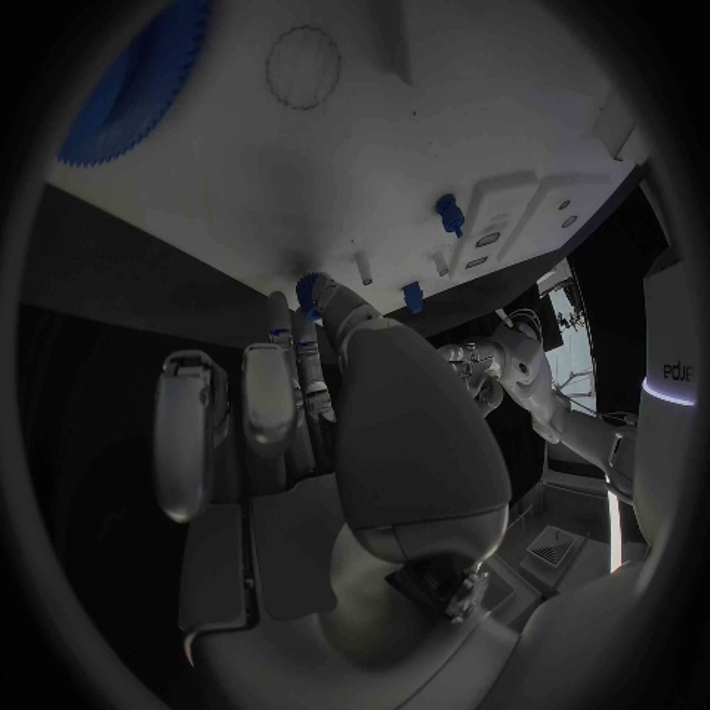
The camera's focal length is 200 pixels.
* **point [376, 287] observed depth:** 19.2 centimeters
* **distance point [265, 271] to point [241, 210]:** 4.6 centimeters
* **depth of point [265, 271]:** 11.9 centimeters
* **point [482, 259] distance from viewpoint:** 16.9 centimeters
* **distance point [343, 172] to point [376, 287]:** 12.2 centimeters
* **closer to camera (point [481, 277] vs point [241, 210]):** point [241, 210]
* **measured depth of point [250, 227]:** 8.5 centimeters
